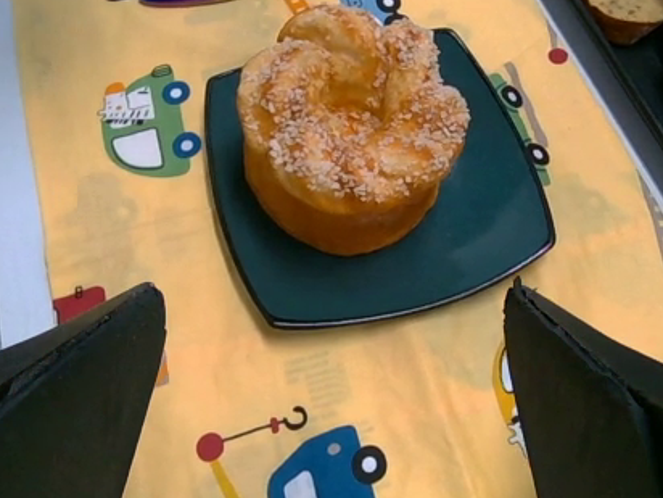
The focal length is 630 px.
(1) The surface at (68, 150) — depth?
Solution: The surface at (68, 150) sits about 40.1 cm away.
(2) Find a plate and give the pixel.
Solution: (490, 229)
